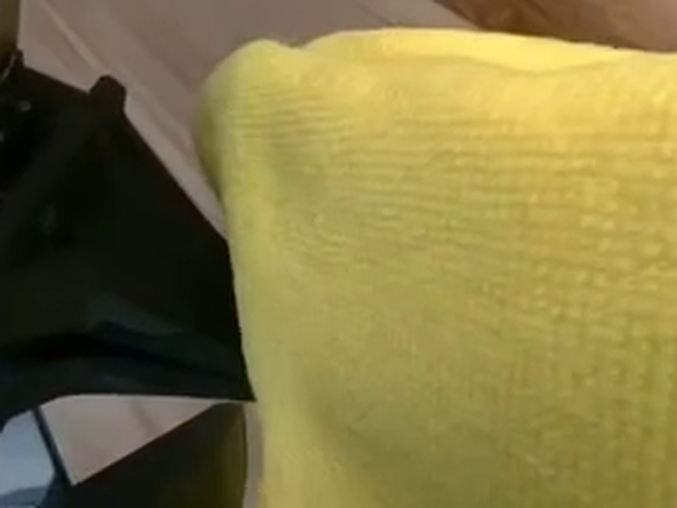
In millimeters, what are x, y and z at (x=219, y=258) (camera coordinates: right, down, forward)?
(-23, 1, 152)

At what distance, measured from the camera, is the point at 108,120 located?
0.479ft

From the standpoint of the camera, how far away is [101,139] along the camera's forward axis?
5.74 inches

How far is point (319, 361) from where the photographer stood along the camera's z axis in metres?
0.11

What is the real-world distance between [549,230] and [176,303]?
91 mm

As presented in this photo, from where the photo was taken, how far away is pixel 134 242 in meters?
0.15

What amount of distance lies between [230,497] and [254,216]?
43 mm

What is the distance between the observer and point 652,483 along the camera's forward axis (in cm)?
7.0

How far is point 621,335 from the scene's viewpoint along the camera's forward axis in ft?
0.23

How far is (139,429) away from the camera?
0.23m

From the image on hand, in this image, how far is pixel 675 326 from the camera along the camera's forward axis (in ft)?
0.21

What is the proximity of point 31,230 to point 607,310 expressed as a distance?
10.5 cm

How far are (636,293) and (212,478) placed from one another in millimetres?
52

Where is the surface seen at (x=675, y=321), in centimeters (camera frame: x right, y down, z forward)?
(3.0, 0.6, 6.6)

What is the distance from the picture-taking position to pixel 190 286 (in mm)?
150

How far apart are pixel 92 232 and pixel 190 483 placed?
0.244ft

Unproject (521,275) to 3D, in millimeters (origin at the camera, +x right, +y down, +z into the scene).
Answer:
(19, 2, 77)
